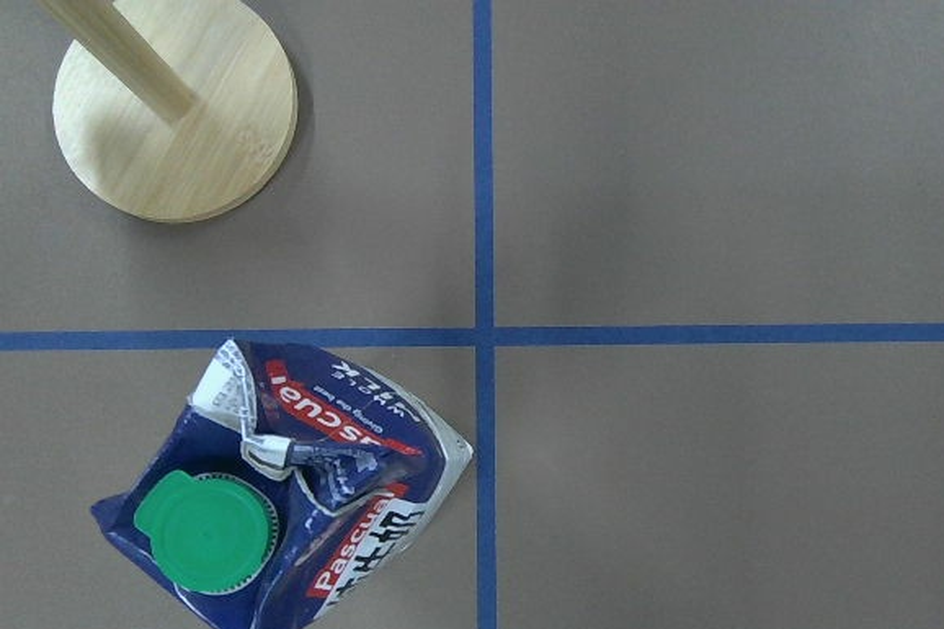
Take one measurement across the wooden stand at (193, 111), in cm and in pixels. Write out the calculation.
Physical size ≈ 12.9 cm
Edge pixels: (54, 111), (296, 111)
Size in pixels = 296 - 54 = 242 px
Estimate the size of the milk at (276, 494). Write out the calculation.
Physical size ≈ 10.4 cm
Edge pixels: (187, 606), (374, 373)
Size in pixels = √((374 - 187)² + (606 - 373)²) = 299 px
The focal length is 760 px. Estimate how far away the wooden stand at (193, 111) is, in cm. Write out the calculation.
Depth = focal length × physical size / size in pixels = 760 × 12.9 / 242 = 40.5 cm
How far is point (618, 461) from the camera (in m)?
0.41
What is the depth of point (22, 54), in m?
0.41
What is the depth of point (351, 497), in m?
0.21
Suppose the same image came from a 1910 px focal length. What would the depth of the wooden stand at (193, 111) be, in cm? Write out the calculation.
Depth = focal length × physical size / size in pixels = 1910 × 12.9 / 242 = 101.8 cm
